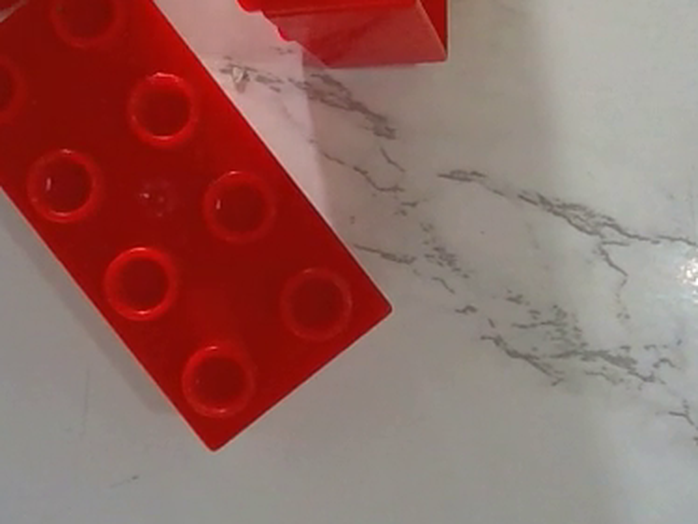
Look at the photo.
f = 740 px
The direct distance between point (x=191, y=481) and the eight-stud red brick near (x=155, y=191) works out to 5.0 centimeters.
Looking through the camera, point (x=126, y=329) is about 9.7 centimeters away.
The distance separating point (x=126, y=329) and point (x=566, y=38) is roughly 8.3 centimeters.
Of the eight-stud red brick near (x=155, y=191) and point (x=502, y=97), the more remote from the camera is point (x=502, y=97).
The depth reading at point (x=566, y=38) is 12.0 centimeters.
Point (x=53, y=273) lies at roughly 11.6 centimeters from the camera.
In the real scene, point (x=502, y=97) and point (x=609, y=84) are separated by 1.8 centimeters, point to point.
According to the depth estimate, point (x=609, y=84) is 12.0 centimeters from the camera.
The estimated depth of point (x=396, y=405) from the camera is 12.0 centimeters.
